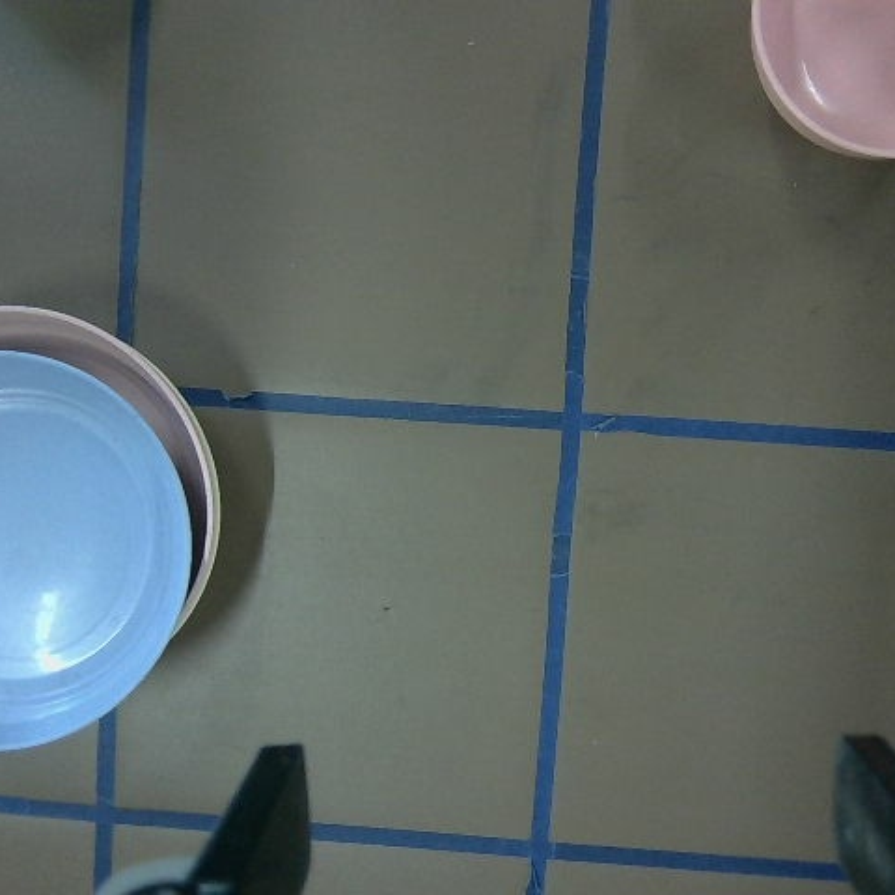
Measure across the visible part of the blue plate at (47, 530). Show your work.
Physical span ≈ 19.5 cm
Edges: (45, 358), (45, 741)
Span in pixels = 741 − 358 = 383 px
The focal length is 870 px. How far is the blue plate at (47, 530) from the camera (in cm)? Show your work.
Distance from the camera = focal length × physical span ÷ span in pixels = 870 × 19.5 ÷ 383 = 44.3 cm
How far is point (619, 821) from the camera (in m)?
0.48
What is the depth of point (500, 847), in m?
0.48
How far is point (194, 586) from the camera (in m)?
0.46
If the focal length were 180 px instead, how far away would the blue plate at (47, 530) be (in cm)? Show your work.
Distance from the camera = focal length × physical span ÷ span in pixels = 180 × 19.5 ÷ 383 = 9.2 cm
